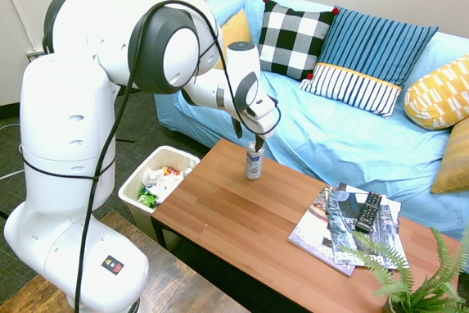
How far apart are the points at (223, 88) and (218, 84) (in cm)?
1.6
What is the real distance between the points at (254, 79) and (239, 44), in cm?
9.8
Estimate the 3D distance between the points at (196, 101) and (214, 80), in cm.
7.0
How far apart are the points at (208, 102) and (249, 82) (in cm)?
11.1
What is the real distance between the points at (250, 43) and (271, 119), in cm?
20.6
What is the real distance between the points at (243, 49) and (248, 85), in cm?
9.1
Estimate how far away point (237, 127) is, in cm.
104.0
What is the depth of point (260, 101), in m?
0.871
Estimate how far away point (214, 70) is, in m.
0.795
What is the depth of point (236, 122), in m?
1.026
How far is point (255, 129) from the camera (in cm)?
93.1
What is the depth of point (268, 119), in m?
0.880
